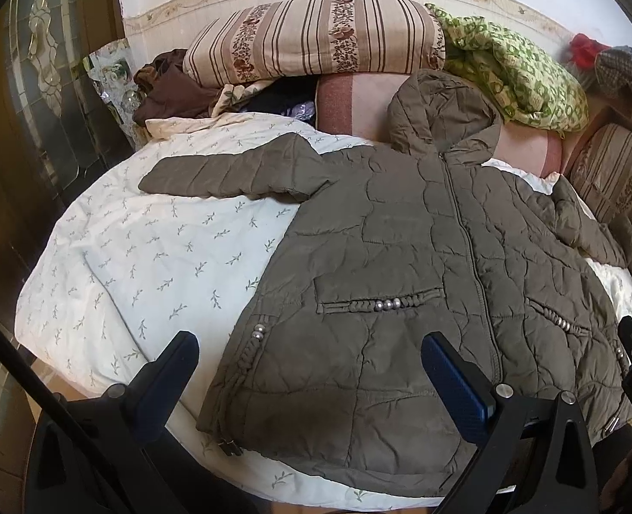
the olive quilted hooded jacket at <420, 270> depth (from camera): 0.288m
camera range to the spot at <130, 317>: 0.267m
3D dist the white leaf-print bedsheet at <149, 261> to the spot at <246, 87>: 0.613m
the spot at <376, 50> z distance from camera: 0.514m
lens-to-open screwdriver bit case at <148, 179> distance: Not in frame
